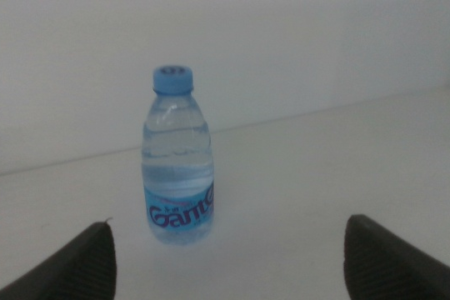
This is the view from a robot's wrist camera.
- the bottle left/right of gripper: Left.
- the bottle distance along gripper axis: 7.1 inches.
